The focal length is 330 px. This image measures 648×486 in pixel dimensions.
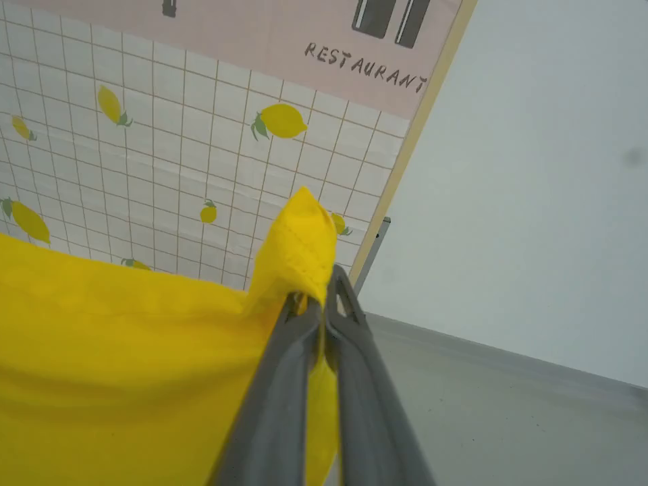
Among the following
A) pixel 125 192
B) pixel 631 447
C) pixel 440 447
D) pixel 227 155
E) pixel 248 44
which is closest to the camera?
pixel 248 44

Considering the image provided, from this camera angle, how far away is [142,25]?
0.452 metres

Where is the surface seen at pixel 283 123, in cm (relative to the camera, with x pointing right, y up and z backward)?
(-6.1, 18.3, -50.7)

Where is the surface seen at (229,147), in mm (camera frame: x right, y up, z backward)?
(-151, 155, -536)

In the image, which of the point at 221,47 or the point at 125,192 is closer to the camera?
the point at 221,47

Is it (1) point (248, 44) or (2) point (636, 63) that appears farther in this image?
(2) point (636, 63)

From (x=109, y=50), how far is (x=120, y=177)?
206mm

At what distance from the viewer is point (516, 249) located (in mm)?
782

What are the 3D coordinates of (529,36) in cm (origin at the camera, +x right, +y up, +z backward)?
(34.8, 34.9, -56.3)

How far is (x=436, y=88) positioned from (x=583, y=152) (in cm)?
40.2

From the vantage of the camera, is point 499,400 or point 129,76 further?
point 499,400

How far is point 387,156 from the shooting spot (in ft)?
1.694

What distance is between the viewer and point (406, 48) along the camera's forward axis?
17.28 inches

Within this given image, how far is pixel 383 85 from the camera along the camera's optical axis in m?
0.465

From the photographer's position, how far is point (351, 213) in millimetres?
575

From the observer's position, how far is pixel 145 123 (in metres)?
0.527

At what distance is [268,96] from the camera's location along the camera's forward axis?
1.604 feet

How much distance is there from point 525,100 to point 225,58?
20.91 inches

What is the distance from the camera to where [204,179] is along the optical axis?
0.569m

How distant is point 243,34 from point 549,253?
77.6cm

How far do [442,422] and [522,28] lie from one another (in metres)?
0.818

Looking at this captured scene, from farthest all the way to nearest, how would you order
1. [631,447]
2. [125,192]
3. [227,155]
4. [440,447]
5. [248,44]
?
[631,447], [440,447], [125,192], [227,155], [248,44]

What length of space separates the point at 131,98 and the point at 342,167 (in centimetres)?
35.0
